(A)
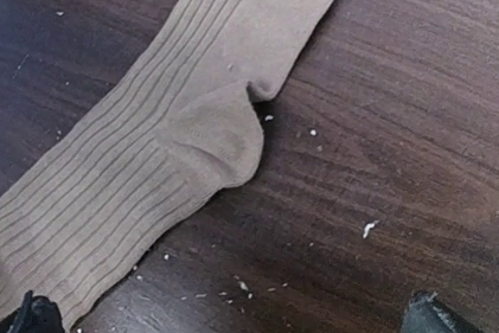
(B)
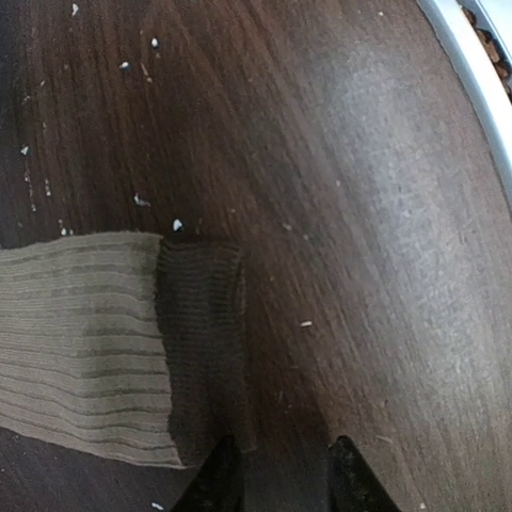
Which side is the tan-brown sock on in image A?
left
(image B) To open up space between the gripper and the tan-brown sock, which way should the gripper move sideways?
right
